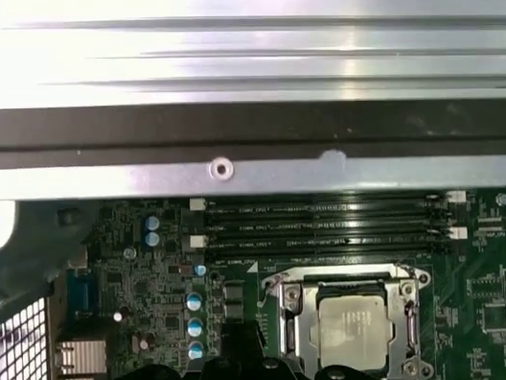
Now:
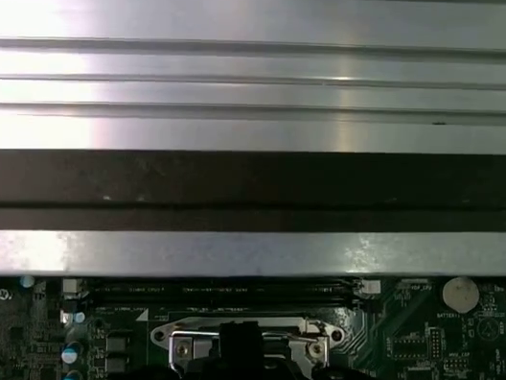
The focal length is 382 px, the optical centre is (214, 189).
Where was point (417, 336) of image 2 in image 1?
[493, 277]
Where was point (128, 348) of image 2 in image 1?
[242, 296]
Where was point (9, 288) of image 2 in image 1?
[133, 247]
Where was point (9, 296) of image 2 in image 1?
[133, 255]
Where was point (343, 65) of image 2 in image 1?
[416, 36]
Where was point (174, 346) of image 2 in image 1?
[284, 293]
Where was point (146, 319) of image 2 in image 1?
[256, 270]
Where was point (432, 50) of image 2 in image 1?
[499, 18]
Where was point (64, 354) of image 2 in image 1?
[189, 302]
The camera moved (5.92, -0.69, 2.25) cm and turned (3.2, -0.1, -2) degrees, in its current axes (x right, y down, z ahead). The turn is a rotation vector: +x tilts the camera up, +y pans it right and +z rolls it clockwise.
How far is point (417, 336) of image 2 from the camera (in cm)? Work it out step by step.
In image 1: (493, 277)
Lens distortion: small
Corrected for the turn = (493, 277) rotated by (-3.2, 0.1, 2) degrees = (495, 310)
Parallax in x = 495 - 417 = 78 px
Pixels from centre = 495 - 214 = 281 px
Depth = (focal length * move right - pixels from centre * move ahead) / parallax = (382 * 5.92 - 281 * 2.25) / 78 = (2261.44 - 632.25) / 78 = 1629.19 / 78 = 20.9 cm
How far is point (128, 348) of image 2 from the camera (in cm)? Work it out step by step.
In image 1: (242, 296)
Lens distortion: small
Corrected for the turn = (242, 296) rotated by (-3.2, 0.1, 2) degrees = (239, 320)
Parallax in x = 239 - 128 = 111 px
Pixels from centre = 239 - 214 = 25 px
Depth = (focal length * move right - pixels from centre * move ahead) / parallax = (382 * 5.92 - 25 * 2.25) / 111 = (2261.44 - 56.25) / 111 = 2205.19 / 111 = 19.9 cm
